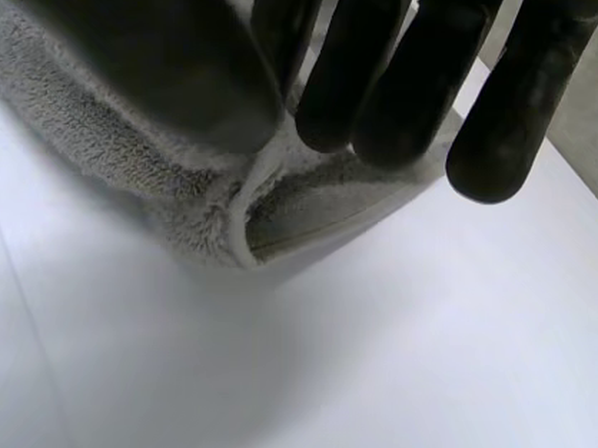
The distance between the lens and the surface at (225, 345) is 251 mm.
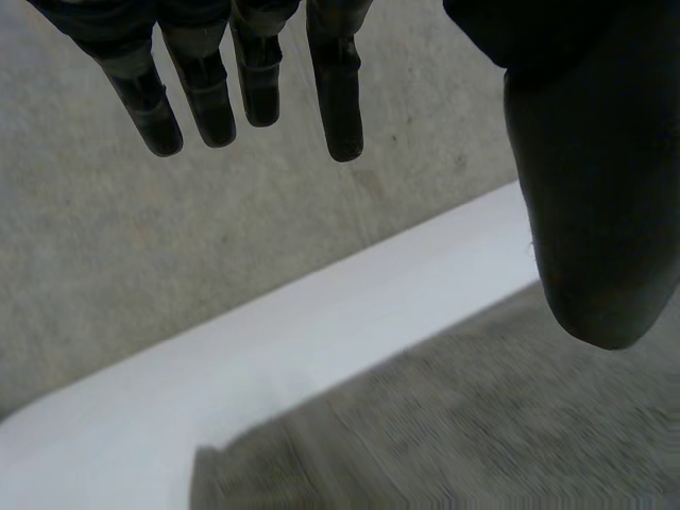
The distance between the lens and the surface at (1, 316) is 515 mm.
